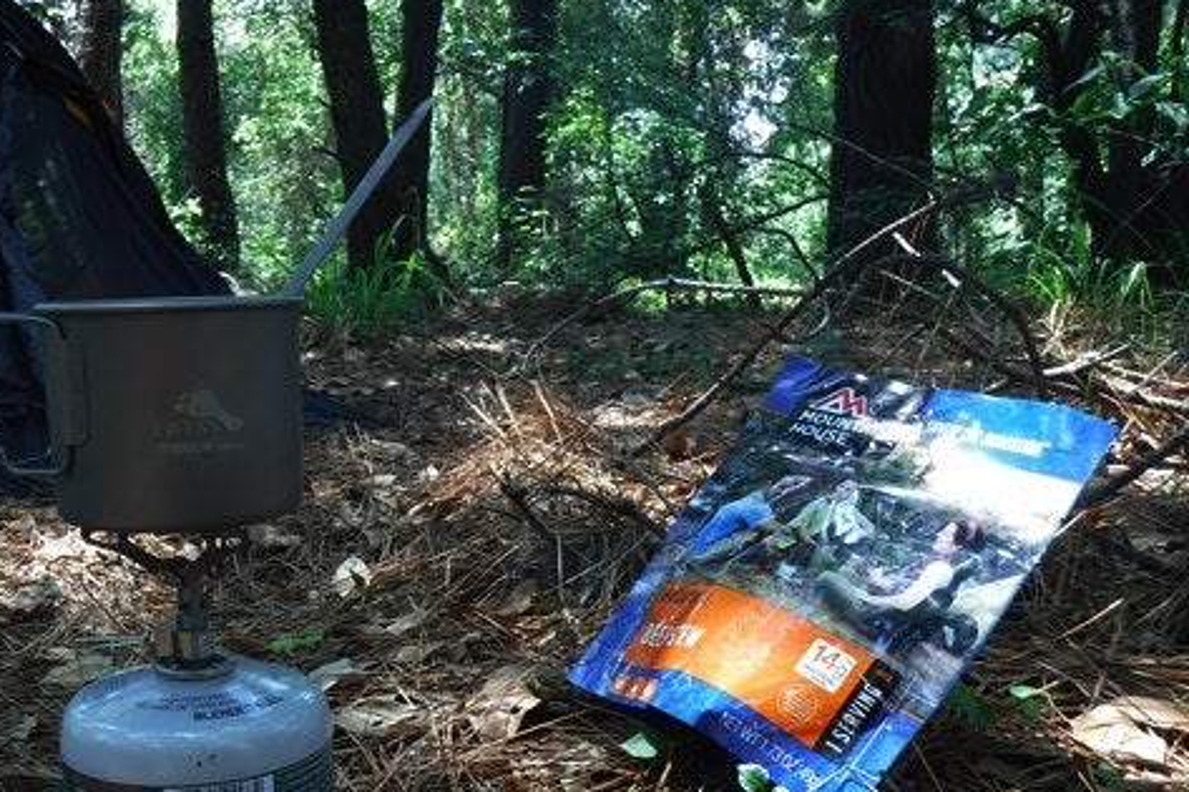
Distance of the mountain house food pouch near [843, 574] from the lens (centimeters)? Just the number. 77.8
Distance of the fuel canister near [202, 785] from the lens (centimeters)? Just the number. 66.0
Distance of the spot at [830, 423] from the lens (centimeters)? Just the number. 86.4
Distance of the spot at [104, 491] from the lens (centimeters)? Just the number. 66.3
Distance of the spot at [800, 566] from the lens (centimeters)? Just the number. 79.1
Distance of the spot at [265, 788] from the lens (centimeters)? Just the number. 66.9
